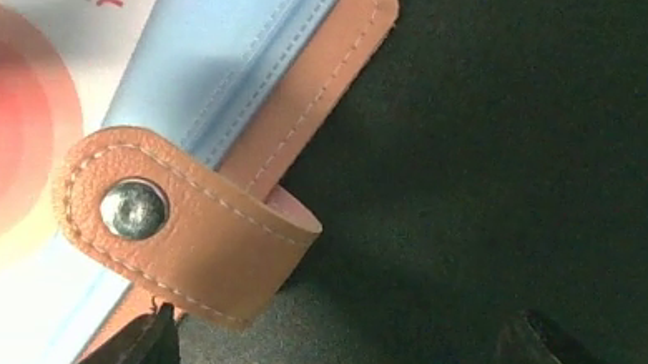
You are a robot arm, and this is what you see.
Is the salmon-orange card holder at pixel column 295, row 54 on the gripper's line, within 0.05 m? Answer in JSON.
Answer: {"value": true}
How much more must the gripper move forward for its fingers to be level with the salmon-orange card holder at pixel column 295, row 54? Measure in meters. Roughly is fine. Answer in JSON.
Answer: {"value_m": 0.04}
